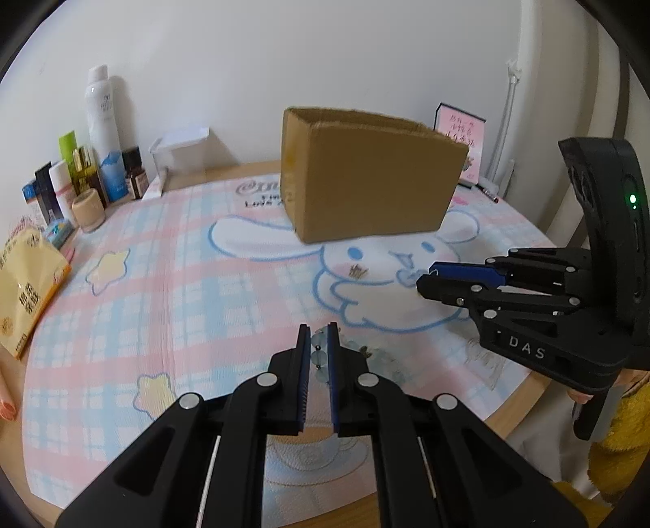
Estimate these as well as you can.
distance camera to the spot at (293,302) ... 191 mm.
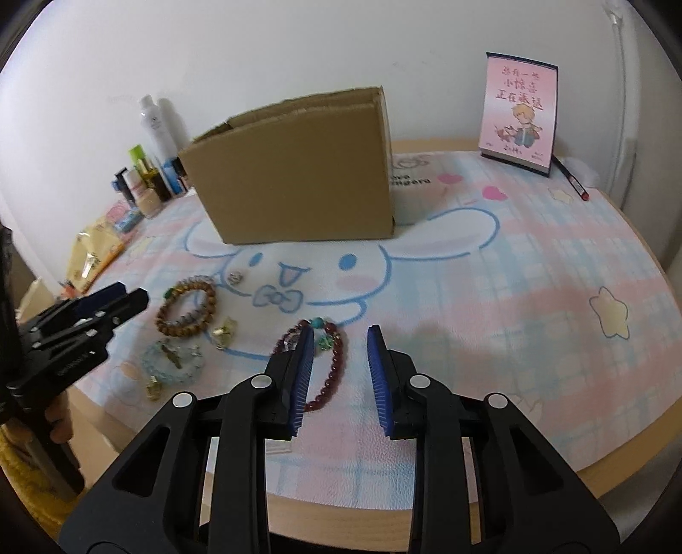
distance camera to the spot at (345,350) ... 159 mm.
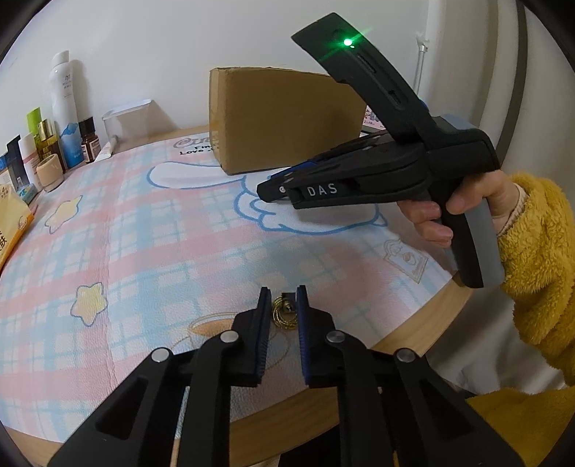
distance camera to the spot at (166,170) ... 236 mm.
